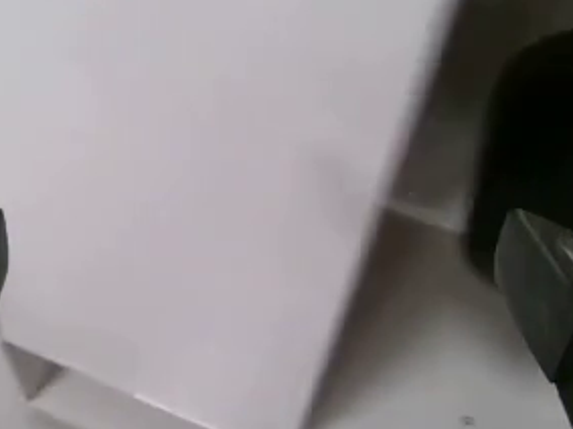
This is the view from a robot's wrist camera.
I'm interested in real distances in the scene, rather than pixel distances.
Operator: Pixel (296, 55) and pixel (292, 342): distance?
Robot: 19.4 cm
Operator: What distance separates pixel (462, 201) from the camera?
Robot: 39.7 cm
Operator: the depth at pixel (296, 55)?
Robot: 26.0 cm
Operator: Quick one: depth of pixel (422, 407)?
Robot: 54.5 cm
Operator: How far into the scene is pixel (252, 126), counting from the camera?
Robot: 29.0 cm
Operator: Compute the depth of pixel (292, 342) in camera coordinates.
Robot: 39.6 cm
